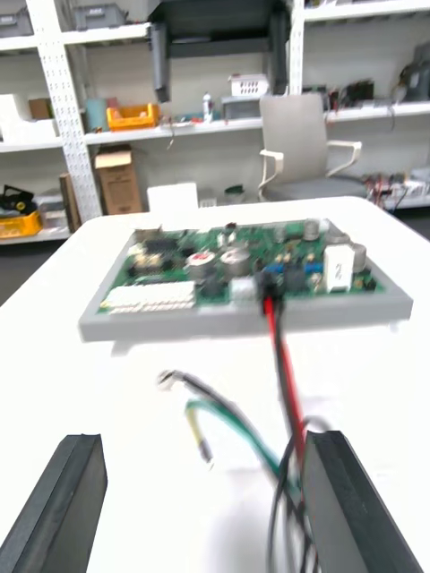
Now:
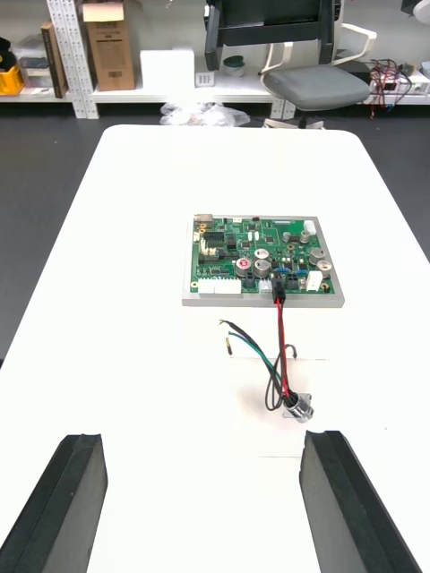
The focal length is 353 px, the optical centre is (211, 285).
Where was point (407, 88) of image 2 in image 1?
[403, 192]
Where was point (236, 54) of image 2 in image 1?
[236, 184]
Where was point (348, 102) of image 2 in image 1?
hidden
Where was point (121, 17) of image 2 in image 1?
[128, 161]
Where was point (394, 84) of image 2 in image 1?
[390, 191]
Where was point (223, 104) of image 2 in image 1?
hidden
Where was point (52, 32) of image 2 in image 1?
[68, 179]
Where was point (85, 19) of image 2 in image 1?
[97, 166]
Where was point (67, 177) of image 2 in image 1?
hidden
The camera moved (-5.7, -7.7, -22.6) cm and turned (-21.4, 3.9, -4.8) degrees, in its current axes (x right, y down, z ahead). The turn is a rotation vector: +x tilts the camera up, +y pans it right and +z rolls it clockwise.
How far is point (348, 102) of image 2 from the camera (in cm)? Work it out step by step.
Same point in image 1: hidden, so can't triangulate
Depth ≈ 186.6 cm
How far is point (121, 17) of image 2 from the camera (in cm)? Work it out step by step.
Same point in image 1: (128, 161)
Lens distortion: too large to triangulate
Depth ≈ 207.6 cm
